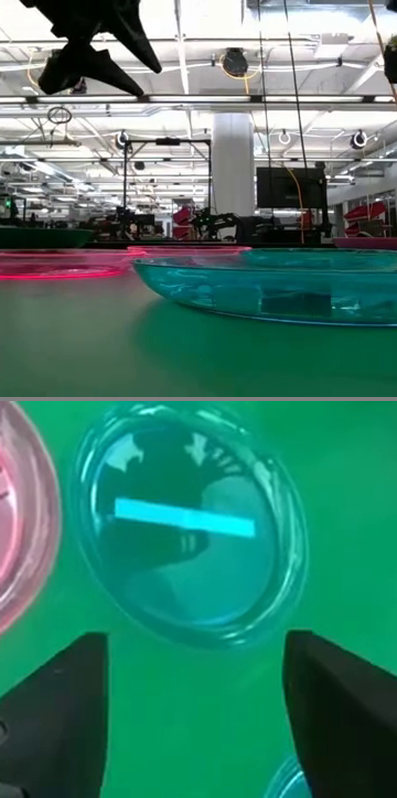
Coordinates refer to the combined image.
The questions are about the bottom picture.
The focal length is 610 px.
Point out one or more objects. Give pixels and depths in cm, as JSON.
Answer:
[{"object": "cyan plate", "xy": [191, 541], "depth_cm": 35.1}]

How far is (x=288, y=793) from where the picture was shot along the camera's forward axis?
1.127ft

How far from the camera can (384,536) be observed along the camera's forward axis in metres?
0.44

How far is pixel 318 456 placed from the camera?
0.43 meters

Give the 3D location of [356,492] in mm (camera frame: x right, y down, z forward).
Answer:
(109, -76, 438)

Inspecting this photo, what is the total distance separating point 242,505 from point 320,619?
8.5cm

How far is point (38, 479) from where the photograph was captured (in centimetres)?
30.3

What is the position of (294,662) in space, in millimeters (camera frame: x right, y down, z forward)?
(15, 10, 103)

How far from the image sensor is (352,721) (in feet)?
0.27

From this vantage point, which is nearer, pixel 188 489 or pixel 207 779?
pixel 207 779

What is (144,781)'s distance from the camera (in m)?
0.30

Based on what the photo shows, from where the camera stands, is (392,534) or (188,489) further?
(392,534)

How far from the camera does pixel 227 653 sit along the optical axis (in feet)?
1.13

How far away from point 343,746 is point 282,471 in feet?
1.10

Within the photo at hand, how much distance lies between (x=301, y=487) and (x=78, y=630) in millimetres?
191

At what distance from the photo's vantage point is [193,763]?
317mm

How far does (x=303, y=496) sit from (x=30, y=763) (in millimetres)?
368

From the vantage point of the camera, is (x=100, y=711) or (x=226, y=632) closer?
(x=100, y=711)
